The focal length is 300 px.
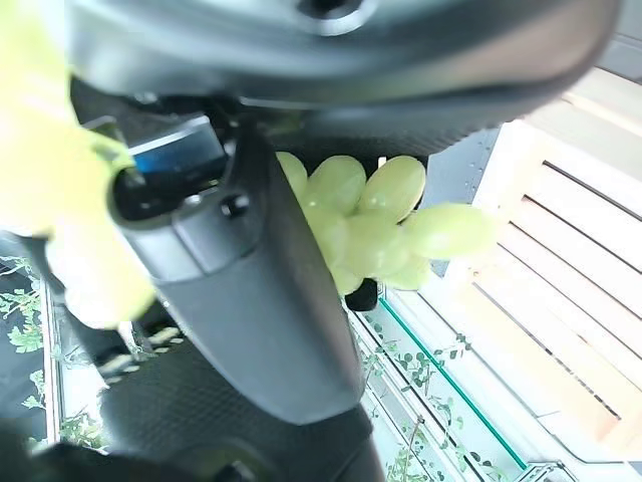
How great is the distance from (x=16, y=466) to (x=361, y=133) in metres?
0.092

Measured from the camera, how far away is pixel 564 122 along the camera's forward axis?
11.89 inches

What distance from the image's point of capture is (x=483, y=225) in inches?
4.17

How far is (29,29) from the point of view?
64 mm

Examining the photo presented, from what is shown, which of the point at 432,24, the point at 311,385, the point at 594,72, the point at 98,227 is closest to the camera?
the point at 432,24

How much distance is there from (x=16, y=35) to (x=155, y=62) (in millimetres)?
54

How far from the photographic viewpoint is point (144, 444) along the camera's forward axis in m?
0.096

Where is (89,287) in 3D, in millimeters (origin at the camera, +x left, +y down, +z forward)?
(75, 13, 99)

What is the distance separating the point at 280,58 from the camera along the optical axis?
43 millimetres

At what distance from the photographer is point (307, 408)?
73 mm

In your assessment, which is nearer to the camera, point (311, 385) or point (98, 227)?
point (311, 385)

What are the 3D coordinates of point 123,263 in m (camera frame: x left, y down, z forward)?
(0.065, 0.005, 0.100)

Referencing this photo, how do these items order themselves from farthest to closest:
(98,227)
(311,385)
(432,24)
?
(98,227), (311,385), (432,24)

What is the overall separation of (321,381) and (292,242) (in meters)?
0.035

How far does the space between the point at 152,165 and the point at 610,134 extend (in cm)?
39.6

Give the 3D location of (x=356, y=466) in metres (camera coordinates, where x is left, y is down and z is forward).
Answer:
(-0.013, 0.078, 0.108)

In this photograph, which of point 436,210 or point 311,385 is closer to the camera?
point 311,385

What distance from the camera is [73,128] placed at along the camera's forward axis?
0.083 meters

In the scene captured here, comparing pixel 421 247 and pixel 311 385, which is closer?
pixel 311 385

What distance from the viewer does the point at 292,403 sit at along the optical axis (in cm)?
7.1

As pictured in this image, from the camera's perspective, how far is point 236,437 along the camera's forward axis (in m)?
0.107

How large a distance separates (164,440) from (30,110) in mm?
104

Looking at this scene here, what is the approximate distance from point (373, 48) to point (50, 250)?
11.8cm
